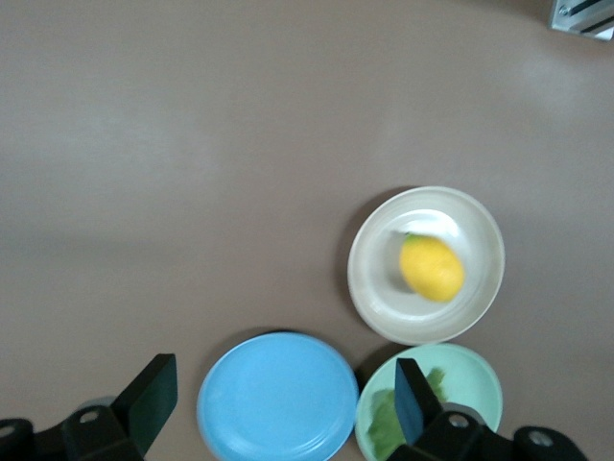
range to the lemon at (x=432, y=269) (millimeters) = 410
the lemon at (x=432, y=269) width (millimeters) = 82
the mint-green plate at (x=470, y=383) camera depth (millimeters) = 497
